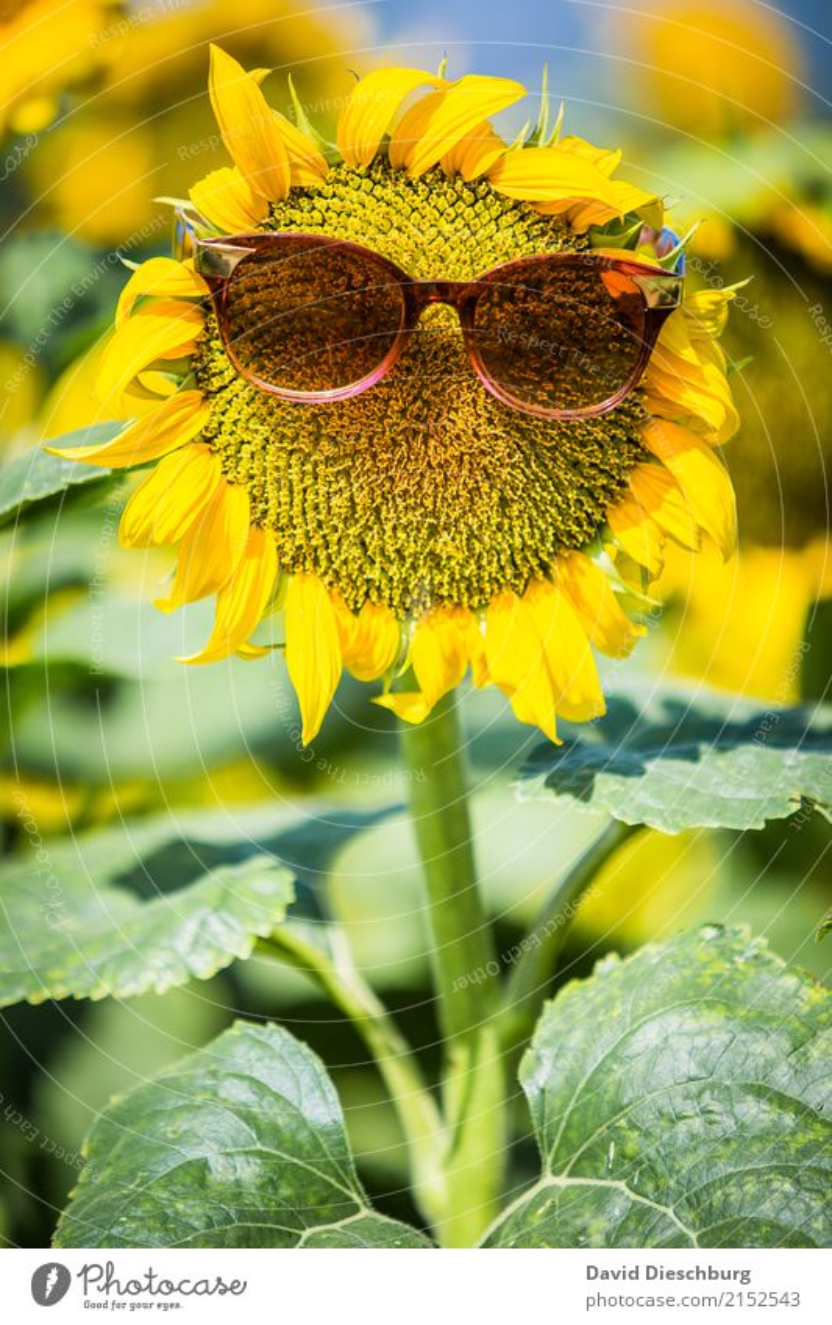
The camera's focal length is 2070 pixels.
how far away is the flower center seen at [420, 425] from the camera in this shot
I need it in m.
approximately 0.620 meters
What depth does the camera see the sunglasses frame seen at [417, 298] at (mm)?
approximately 602 millimeters
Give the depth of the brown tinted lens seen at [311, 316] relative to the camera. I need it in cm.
approximately 60.8 centimeters
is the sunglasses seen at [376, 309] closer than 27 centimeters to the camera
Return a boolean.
false
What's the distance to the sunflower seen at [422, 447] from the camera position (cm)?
approximately 62.2 centimeters
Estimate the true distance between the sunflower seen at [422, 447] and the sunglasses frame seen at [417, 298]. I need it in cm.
approximately 4.6 centimeters
